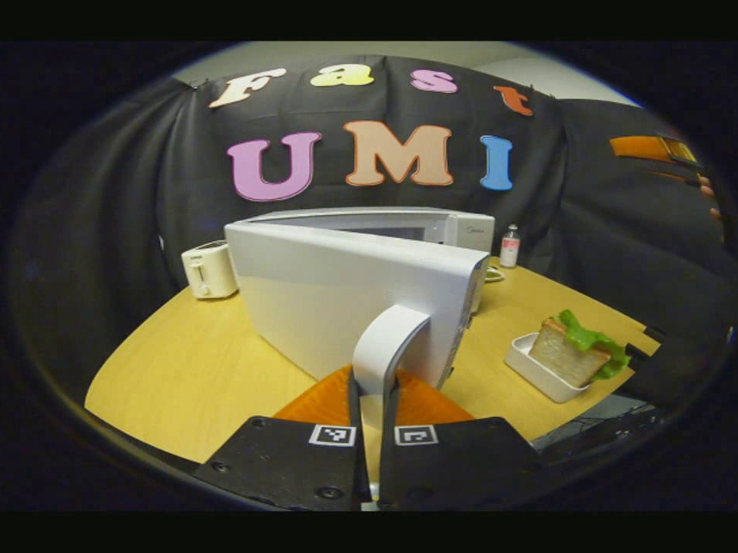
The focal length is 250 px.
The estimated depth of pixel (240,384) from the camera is 27.4 cm.
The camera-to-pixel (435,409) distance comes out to 9.2 cm.
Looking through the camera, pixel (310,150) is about 64.8 cm away.
